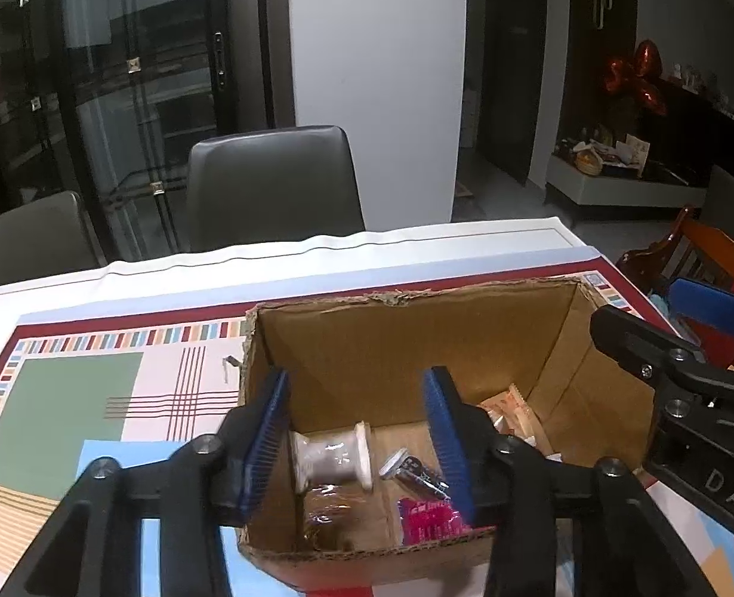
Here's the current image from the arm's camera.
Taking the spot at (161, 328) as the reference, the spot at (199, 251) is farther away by 353 mm.
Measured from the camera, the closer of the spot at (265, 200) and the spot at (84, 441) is the spot at (84, 441).
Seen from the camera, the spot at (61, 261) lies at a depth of 546 mm.
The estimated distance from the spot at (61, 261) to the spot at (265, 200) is 466 mm.
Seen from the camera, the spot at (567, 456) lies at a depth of 256 mm.
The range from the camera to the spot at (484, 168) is 2881 mm.
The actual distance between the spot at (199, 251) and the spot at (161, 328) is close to 401 mm.
